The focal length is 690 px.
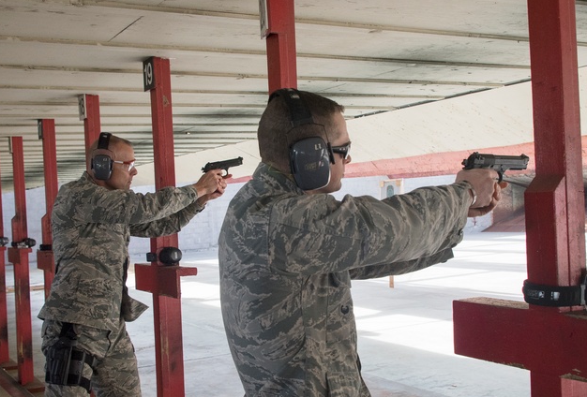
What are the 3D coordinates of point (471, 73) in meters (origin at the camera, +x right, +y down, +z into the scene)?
(1.22, -0.86, 4.79)

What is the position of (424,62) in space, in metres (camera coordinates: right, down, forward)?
(0.81, -0.84, 4.30)

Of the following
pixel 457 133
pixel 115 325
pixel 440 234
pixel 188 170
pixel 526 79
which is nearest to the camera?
pixel 440 234

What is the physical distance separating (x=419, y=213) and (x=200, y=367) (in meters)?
5.73

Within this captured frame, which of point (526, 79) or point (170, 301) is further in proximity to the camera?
point (526, 79)

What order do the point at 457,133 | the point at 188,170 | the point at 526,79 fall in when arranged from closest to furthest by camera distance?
the point at 526,79 → the point at 457,133 → the point at 188,170

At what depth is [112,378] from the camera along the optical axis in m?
3.12

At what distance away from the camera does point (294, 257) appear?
1.43 metres

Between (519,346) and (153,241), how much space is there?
231cm

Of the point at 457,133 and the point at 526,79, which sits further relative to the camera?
the point at 457,133

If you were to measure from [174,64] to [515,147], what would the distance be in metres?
4.49

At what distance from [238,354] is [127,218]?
146 cm

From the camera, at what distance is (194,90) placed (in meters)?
4.70

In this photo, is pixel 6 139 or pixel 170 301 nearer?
pixel 170 301

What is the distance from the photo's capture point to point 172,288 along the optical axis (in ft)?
10.6

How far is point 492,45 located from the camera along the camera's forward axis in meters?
3.94

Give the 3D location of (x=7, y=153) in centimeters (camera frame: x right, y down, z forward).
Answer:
(-385, -61, 930)

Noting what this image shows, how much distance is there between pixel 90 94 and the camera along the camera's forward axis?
4.52m

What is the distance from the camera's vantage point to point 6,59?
350 cm

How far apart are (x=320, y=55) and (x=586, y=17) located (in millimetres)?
1397

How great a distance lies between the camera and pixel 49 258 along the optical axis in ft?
15.4

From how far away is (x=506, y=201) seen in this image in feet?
78.7

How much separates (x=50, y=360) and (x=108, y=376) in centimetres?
30
